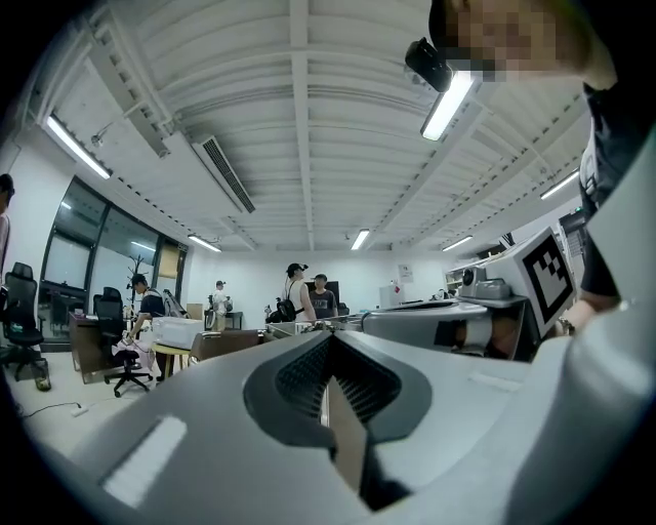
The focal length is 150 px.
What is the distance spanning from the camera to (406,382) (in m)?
0.05

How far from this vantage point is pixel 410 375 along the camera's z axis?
5.1 cm

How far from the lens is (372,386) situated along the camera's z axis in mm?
65

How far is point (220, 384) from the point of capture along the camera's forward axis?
0.04 metres
